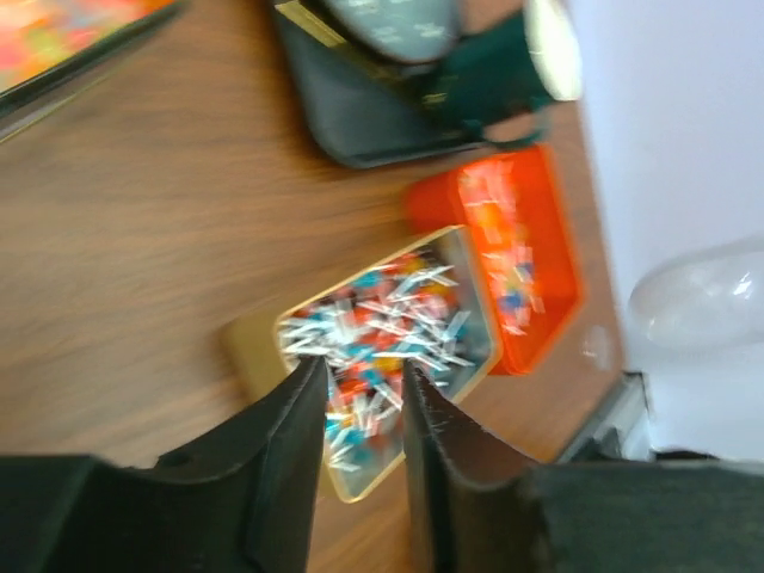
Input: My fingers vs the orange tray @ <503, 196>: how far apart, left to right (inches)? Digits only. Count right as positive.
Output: 5.3
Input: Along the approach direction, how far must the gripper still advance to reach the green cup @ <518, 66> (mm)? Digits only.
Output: 291
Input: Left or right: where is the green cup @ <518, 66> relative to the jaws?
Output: right
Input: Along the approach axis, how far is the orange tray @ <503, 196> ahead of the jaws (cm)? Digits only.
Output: 33.1
